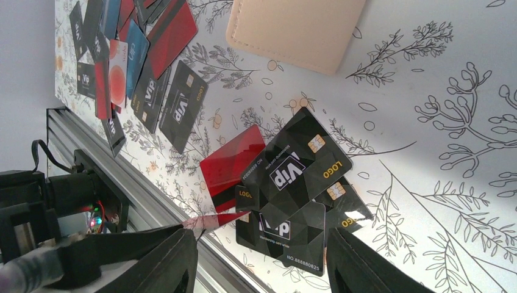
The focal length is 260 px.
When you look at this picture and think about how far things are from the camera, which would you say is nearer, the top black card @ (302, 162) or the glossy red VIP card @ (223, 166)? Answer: top black card
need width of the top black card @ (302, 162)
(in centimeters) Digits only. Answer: 5.3
